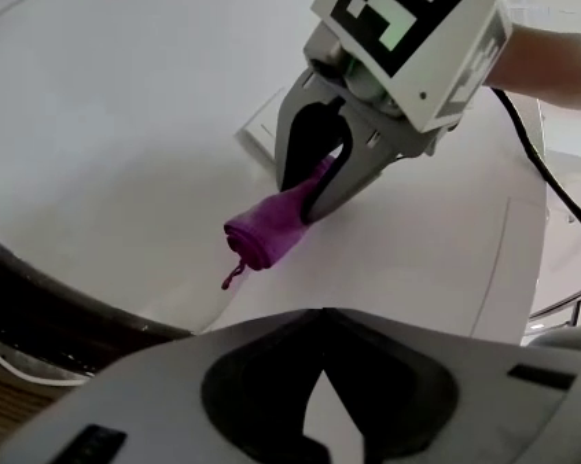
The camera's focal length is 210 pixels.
Say the depth of pixel (x=366, y=261).
7.6 inches
how far away is pixel (x=441, y=236) from pixel (x=366, y=261)
3.0 inches
How far into the scene is pixel (x=441, y=236), counting from the camera?
6.2 inches
I'm trying to tell which is farther from the camera, pixel (x=429, y=273) or pixel (x=374, y=191).
Pixel (x=374, y=191)
